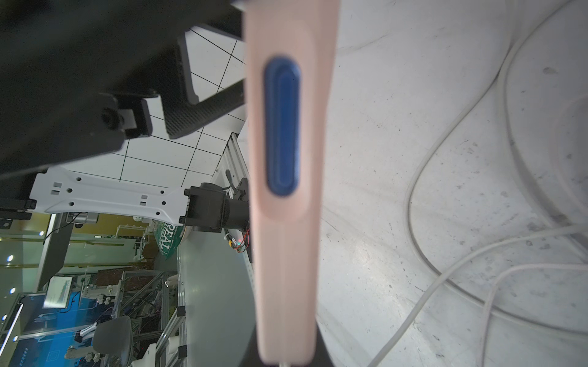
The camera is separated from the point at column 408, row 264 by 22.1 centimetres.
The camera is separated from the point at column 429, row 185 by 21.9 centimetres.
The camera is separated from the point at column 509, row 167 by 17.5 centimetres.
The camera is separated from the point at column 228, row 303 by 50.1 centimetres.
